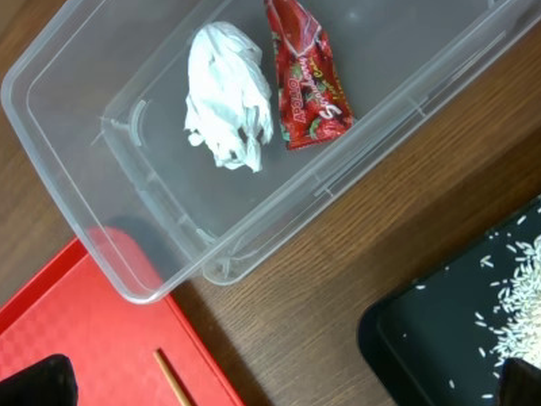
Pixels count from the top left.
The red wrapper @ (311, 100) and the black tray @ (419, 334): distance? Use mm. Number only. 180
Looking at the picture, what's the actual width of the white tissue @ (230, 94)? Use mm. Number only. 59
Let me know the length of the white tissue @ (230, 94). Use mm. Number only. 101
